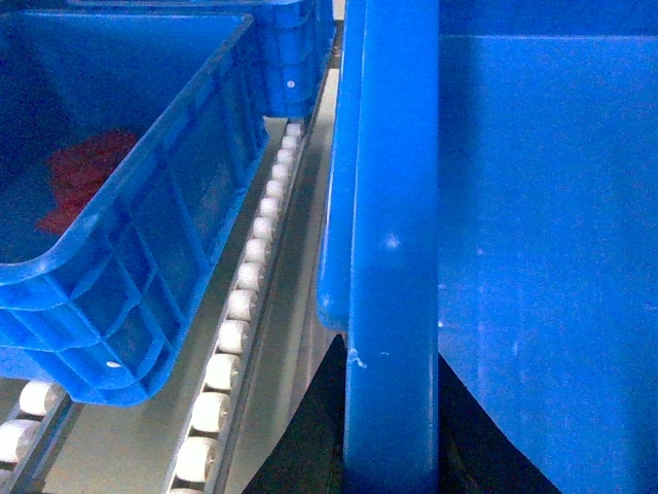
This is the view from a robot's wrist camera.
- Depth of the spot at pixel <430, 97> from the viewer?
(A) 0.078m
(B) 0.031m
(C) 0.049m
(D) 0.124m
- A
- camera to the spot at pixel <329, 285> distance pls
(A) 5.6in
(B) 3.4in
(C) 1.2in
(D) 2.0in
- B
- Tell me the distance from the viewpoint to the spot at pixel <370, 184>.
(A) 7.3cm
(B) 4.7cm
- A
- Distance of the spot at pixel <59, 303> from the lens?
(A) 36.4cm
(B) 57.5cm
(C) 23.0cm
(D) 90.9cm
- C
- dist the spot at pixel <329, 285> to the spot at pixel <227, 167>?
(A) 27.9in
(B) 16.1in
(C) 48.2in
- B
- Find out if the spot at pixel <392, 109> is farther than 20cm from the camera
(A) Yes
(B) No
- B
